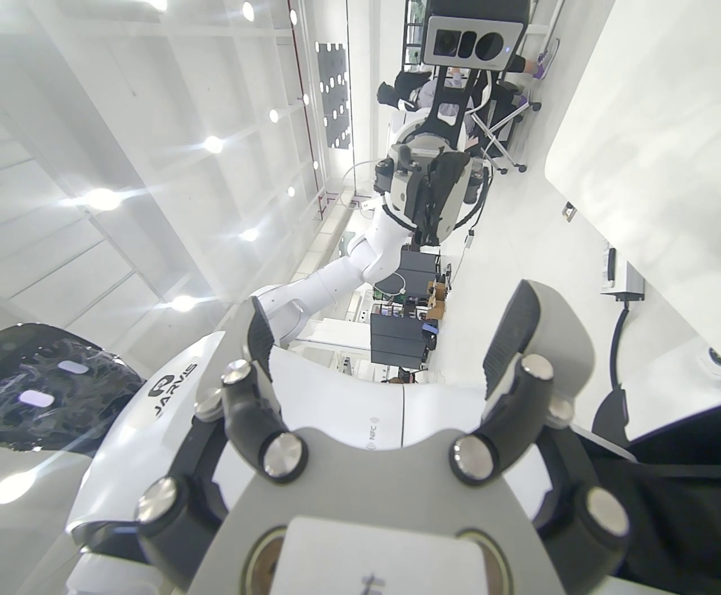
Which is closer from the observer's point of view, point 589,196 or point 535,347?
point 535,347

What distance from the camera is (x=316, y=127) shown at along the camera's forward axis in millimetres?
6636

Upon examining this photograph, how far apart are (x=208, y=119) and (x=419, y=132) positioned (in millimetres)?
5867

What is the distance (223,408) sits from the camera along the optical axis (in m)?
0.07

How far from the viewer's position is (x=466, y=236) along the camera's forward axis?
3.82 m

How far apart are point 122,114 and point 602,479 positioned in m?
5.72

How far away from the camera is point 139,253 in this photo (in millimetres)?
4028

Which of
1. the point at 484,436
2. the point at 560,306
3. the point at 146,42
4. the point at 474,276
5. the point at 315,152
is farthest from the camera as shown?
the point at 315,152

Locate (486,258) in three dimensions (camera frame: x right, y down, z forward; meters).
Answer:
(1.201, -0.231, 2.888)

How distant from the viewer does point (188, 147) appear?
428.0 cm

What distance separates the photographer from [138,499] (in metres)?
0.28

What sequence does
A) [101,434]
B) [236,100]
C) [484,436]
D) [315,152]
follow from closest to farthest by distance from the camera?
[484,436], [101,434], [236,100], [315,152]

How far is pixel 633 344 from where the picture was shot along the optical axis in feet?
3.33

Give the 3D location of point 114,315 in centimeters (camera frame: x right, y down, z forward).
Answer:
(-416.0, 57.3, 390.8)

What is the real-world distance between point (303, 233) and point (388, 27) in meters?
4.85

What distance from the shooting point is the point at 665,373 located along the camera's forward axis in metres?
0.56

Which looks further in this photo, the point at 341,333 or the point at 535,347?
the point at 341,333

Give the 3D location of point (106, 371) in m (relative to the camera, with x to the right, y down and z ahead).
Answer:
(-0.473, 0.159, 0.431)

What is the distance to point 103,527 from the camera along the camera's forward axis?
27.1cm

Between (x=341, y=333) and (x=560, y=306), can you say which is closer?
(x=560, y=306)

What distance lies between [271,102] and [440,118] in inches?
271.62

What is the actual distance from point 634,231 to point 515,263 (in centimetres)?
203.8

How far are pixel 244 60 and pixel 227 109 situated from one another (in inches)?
40.56
